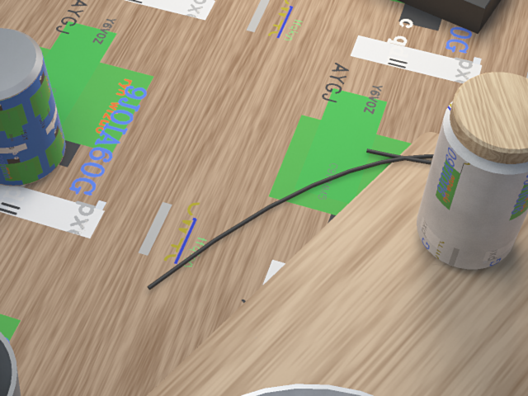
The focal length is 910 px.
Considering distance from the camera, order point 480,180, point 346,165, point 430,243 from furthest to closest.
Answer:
1. point 346,165
2. point 430,243
3. point 480,180

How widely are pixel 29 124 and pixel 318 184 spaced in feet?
0.757

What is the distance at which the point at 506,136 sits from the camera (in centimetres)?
58.4

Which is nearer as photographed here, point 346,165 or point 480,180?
point 480,180

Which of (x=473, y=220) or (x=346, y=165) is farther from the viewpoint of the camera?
(x=346, y=165)

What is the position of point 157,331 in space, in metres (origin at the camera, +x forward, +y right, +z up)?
(0.663, -0.077, -0.097)

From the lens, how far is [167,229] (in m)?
0.715

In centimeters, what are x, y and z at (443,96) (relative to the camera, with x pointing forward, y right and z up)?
(79.9, 15.7, 8.9)

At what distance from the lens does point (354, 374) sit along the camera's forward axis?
2.118 feet

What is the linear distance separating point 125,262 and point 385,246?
201mm

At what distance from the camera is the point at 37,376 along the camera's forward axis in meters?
0.642

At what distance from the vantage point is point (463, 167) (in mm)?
604

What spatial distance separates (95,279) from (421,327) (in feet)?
0.807

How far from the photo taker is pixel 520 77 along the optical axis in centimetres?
61.4

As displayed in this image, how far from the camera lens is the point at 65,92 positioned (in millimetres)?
795

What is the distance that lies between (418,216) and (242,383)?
0.619 feet

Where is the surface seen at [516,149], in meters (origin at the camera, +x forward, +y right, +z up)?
(0.579, 0.160, 0.031)

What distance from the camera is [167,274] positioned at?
68.7cm

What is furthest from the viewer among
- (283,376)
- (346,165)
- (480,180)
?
(346,165)

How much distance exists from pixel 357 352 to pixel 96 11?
41.3 cm

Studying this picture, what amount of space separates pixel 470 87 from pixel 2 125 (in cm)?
33.7

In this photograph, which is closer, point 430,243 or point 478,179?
point 478,179

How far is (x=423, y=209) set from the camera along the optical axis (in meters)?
0.685
